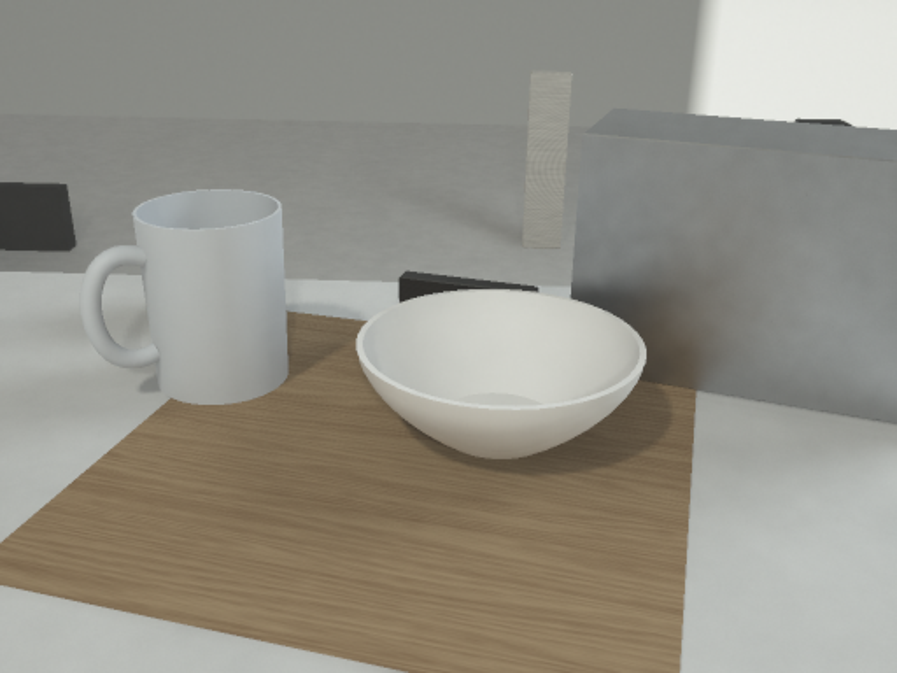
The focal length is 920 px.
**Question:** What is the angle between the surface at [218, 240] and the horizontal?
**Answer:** About 89 deg

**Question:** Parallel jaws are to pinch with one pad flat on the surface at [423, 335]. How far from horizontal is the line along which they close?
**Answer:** About 35 deg

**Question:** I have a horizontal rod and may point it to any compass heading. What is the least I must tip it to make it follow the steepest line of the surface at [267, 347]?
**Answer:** About 89 deg

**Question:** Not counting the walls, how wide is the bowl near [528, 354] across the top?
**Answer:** About 13.1 cm

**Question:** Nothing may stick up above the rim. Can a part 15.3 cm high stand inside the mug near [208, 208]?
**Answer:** No

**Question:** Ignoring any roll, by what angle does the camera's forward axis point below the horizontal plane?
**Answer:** About 24 deg

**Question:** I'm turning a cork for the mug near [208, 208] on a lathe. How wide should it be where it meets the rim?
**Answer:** About 7.0 cm

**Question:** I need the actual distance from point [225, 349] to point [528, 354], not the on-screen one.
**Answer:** About 15.8 cm

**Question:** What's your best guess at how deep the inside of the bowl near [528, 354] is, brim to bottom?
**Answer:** About 4.4 cm

